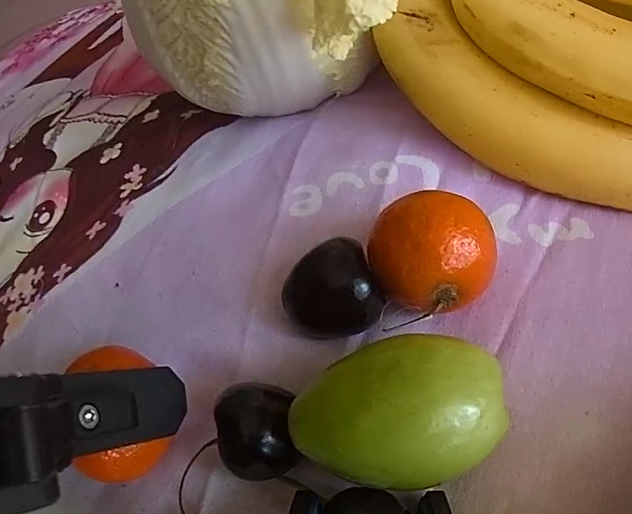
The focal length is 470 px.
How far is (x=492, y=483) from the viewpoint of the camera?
0.11 meters

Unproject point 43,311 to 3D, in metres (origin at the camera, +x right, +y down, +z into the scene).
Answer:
(-0.121, 0.017, 0.183)

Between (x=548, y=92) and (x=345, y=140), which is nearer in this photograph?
(x=548, y=92)

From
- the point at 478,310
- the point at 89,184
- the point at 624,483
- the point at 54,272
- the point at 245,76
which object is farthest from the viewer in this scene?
the point at 89,184

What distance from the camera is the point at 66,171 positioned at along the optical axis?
235mm

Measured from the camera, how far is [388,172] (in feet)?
0.56

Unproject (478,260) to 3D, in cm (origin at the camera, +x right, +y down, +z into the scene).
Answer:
(4.4, 0.0, 12.3)

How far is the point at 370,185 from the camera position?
171mm

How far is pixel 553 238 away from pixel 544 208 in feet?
0.05

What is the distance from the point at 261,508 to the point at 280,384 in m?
0.04

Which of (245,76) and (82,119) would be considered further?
(82,119)

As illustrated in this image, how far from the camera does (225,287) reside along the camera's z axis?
0.528ft

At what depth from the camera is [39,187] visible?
0.24 metres

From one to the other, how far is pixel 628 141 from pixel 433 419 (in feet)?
0.40

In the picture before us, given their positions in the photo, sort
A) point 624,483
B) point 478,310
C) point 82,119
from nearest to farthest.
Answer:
1. point 624,483
2. point 478,310
3. point 82,119

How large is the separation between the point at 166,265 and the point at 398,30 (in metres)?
0.12

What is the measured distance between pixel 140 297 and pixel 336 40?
113 mm

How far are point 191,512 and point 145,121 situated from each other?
20.2cm

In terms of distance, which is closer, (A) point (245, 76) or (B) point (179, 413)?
(B) point (179, 413)

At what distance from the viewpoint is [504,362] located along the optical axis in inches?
4.92

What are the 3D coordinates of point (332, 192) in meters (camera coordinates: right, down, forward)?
(0.006, -0.024, 0.173)

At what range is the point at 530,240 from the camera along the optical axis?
0.484ft

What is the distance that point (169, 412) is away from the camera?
0.11 meters
